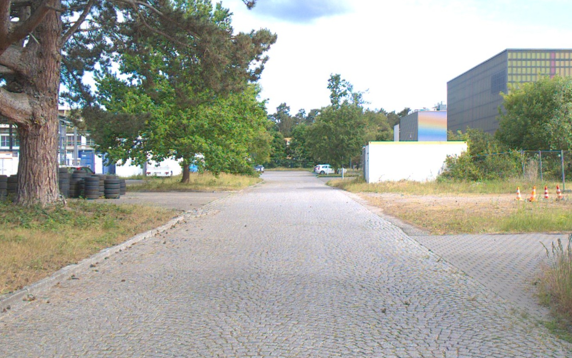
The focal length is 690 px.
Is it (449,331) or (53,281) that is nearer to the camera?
(449,331)

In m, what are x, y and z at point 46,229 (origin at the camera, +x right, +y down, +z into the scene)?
(-4.58, 0.92, 13.52)

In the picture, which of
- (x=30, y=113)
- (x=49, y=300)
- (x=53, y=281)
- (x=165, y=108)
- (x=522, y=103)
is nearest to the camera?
(x=49, y=300)

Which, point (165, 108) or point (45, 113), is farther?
point (165, 108)

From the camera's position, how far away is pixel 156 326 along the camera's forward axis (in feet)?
22.3

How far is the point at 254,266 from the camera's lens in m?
10.4

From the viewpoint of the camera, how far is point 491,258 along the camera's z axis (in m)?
11.2

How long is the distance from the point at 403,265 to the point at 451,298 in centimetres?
250

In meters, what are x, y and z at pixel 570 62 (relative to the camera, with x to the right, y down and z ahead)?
(23.46, -9.18, 55.58)

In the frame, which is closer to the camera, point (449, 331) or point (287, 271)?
point (449, 331)

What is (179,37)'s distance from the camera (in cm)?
2162

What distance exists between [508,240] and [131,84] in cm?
3610

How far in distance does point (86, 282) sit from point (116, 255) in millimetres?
2659

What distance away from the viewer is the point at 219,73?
20.5m

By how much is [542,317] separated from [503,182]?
3109cm

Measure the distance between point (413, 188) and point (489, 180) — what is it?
4.44 metres

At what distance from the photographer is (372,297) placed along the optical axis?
26.4 ft

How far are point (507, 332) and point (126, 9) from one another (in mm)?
17597

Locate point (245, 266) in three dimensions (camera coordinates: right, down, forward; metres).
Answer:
(-0.61, 1.26, 10.49)

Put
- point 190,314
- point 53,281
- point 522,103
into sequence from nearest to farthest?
point 190,314, point 53,281, point 522,103

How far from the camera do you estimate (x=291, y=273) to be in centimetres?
976

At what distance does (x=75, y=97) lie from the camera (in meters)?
25.0

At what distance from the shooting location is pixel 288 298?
26.5 ft
